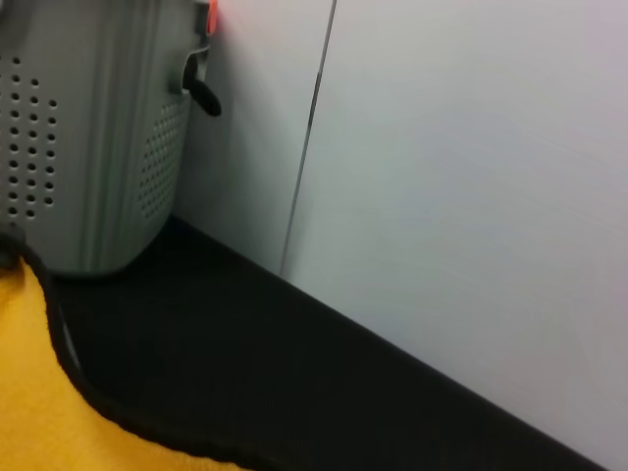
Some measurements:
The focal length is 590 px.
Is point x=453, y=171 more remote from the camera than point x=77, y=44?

yes

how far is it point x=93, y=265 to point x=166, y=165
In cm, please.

11.0

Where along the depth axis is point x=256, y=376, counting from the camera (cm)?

38.3

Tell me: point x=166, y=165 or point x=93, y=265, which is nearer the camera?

point x=93, y=265

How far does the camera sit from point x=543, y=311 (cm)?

44.5

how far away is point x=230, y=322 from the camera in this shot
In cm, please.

43.8

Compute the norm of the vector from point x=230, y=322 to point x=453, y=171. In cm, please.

20.7

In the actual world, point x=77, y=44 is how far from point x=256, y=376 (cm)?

22.8

